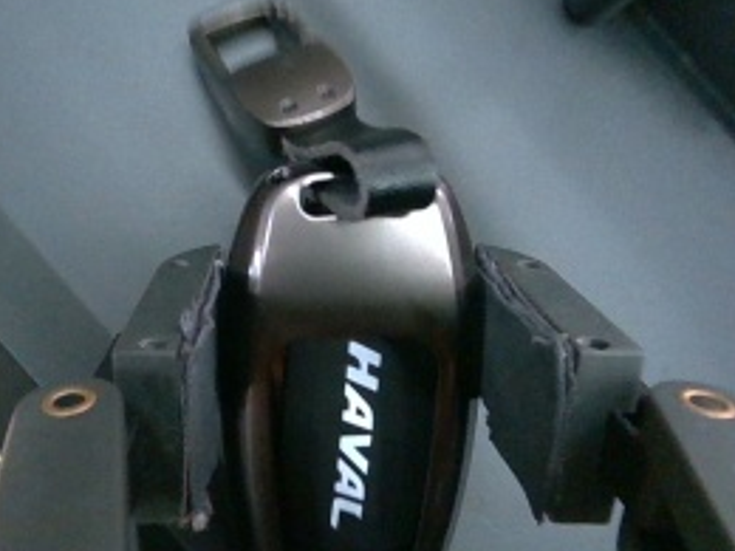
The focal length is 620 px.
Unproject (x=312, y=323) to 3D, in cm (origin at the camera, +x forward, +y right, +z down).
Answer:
(8.9, -0.8, 0.7)

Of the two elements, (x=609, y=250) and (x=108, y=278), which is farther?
(x=609, y=250)

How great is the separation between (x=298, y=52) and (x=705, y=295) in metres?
0.104

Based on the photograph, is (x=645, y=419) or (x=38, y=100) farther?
(x=38, y=100)

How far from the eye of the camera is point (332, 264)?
9.0cm

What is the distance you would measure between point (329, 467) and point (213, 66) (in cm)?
8.4

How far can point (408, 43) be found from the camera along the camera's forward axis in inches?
5.29

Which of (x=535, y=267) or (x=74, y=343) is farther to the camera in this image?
(x=74, y=343)

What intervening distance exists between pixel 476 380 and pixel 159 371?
48mm

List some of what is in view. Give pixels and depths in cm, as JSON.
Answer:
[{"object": "black car key fob", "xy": [349, 388], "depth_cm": 8.9}]

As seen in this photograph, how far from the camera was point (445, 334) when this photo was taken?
0.297 feet

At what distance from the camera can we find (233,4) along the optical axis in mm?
127

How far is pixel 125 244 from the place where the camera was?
0.121 m

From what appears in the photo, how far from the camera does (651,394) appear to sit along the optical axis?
7.3cm

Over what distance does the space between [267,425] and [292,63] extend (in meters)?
0.074

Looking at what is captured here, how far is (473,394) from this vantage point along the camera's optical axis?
0.094 meters

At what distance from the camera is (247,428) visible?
88mm

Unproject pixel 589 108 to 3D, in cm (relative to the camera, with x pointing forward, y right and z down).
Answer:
(14.2, 4.9, -3.7)
